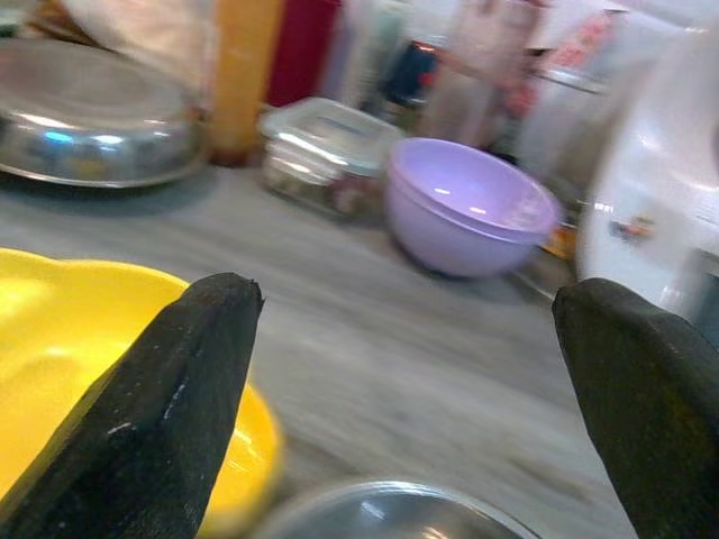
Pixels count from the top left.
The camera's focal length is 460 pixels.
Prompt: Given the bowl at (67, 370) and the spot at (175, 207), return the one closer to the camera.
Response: the bowl at (67, 370)

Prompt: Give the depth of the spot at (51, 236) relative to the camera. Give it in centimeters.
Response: around 27.3 centimeters

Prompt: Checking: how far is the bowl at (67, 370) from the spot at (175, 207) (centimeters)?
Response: around 17.4 centimeters

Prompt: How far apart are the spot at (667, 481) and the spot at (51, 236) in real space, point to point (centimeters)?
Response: around 31.3 centimeters

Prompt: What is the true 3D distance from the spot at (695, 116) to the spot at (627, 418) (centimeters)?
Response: around 40.0 centimeters

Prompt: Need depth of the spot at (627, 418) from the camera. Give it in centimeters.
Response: around 7.5 centimeters

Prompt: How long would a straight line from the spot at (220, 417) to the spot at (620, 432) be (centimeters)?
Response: around 6.8 centimeters

